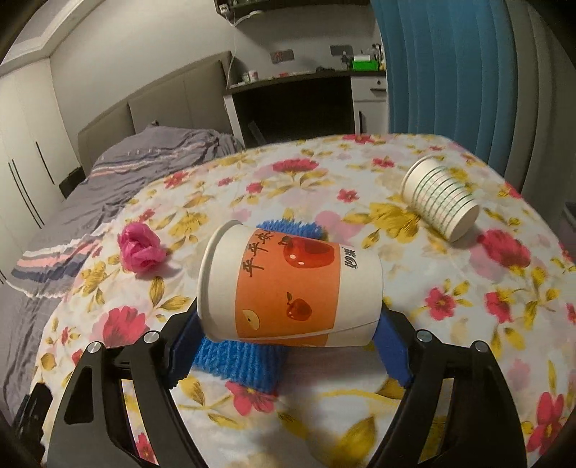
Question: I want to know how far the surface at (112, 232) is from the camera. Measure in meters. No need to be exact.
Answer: Around 0.34 meters.

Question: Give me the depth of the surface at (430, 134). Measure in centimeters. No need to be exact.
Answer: I'd estimate 71 centimeters.

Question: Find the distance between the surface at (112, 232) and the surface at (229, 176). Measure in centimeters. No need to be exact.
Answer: Around 26 centimeters, point to point.

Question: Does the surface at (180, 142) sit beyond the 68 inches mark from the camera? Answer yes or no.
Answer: no

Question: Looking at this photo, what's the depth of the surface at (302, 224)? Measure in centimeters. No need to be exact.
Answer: The depth is 25 centimeters.

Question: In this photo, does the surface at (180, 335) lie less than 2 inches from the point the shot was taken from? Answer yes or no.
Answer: no

